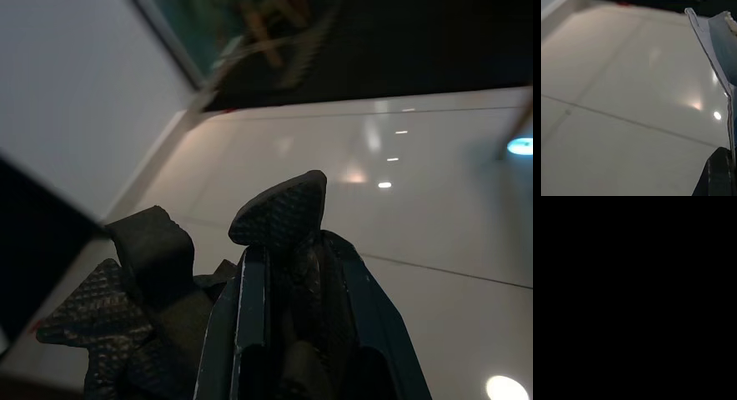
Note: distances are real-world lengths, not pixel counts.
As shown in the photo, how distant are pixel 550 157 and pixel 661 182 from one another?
0.34m

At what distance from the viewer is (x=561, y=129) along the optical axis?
1.04 meters

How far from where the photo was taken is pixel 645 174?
0.88 metres

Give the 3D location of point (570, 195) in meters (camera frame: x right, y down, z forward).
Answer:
(-0.178, 0.259, 0.892)

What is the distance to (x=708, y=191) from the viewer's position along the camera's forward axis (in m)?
0.08

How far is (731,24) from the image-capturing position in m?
0.12

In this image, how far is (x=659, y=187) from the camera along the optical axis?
846 millimetres

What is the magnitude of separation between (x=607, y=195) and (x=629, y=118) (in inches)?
9.84

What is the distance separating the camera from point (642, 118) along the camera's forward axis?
1008 mm

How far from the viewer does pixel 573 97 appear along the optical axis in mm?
1123

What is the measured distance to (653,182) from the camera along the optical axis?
0.86 meters

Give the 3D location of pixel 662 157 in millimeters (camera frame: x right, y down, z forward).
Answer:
(65, 166, 900)

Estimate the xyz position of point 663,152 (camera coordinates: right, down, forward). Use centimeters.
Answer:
(6.8, 15.3, 91.1)

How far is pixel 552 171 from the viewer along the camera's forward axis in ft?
3.11
